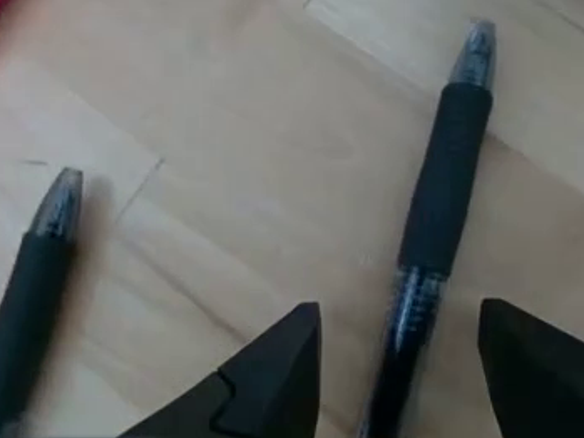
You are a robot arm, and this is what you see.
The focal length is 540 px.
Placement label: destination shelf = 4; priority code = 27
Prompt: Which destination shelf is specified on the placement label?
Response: The destination shelf specified is 4.

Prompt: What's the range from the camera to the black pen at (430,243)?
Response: 110 millimetres

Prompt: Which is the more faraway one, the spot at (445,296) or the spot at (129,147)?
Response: the spot at (129,147)

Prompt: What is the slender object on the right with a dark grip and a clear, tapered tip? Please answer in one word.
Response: Pen

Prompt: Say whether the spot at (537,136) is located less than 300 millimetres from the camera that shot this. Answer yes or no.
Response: yes

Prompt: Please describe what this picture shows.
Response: Two pens with dark grips and clear tips lie on a pale wooden surface, with the black fingers of a gripper visible at the bottom of the view.

